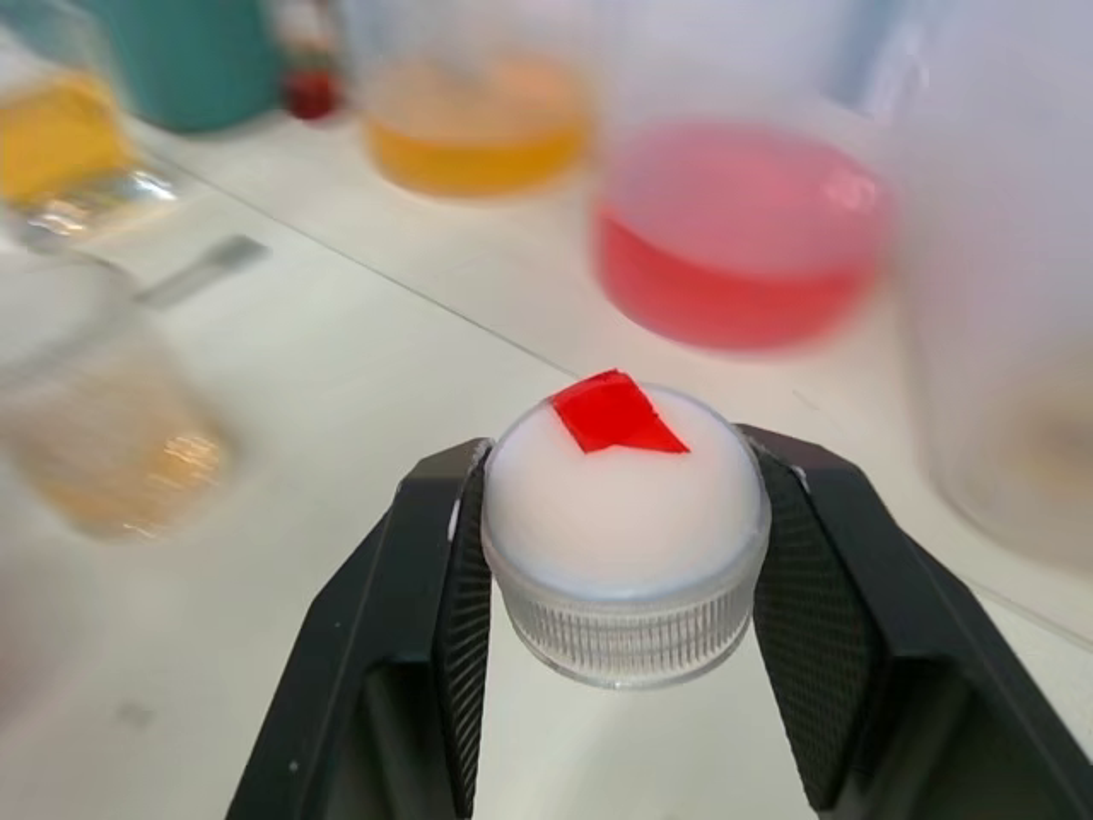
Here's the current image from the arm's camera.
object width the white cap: 33 mm
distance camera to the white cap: 76 mm
